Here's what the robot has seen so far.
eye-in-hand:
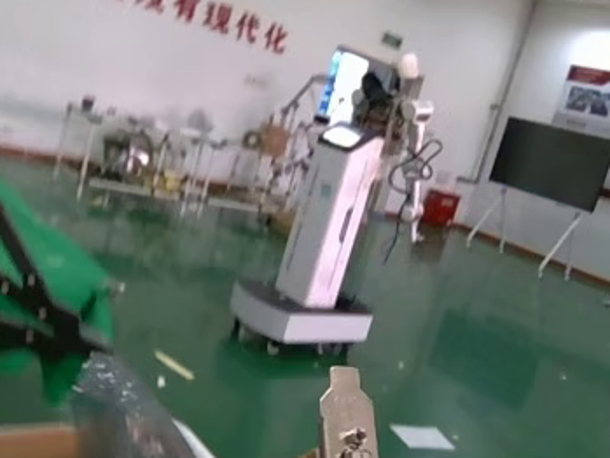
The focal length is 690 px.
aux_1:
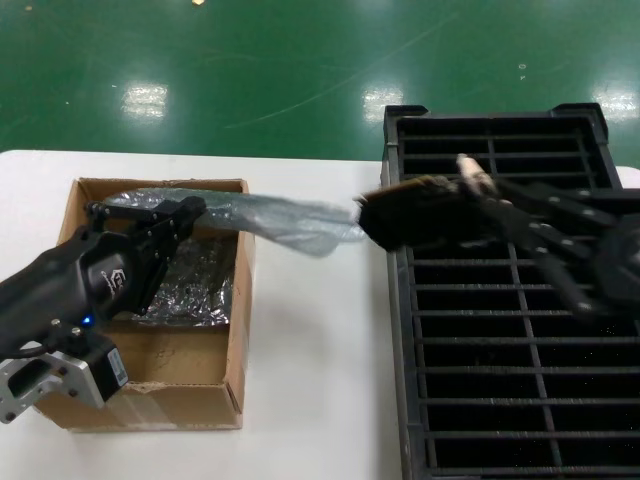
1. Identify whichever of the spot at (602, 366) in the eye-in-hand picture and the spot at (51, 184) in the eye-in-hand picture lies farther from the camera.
The spot at (51, 184) in the eye-in-hand picture
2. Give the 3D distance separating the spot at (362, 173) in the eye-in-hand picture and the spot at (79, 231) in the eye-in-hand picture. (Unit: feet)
About 7.7 feet
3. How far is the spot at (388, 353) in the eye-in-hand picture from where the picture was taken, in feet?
About 13.0 feet
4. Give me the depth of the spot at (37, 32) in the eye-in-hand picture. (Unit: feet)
About 20.4 feet
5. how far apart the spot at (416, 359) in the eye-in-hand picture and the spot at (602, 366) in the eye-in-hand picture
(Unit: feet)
About 5.9 feet
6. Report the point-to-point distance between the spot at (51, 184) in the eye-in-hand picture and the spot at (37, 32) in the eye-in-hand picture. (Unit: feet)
About 4.7 feet
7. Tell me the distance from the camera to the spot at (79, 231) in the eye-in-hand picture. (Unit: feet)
About 15.8 feet
